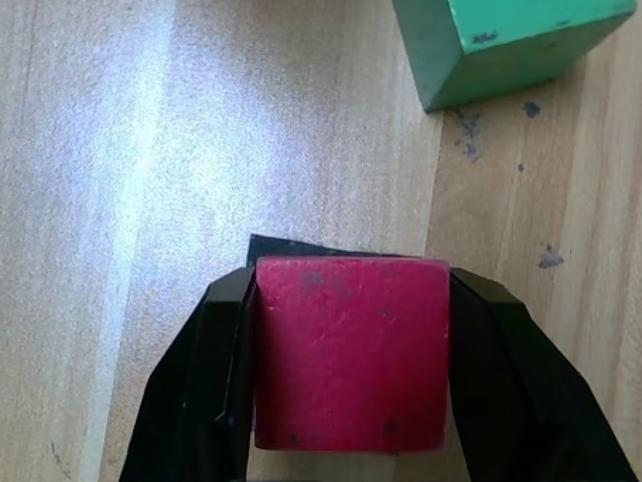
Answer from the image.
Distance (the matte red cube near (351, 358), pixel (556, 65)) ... 9 centimeters.
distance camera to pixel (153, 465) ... 7 centimeters.
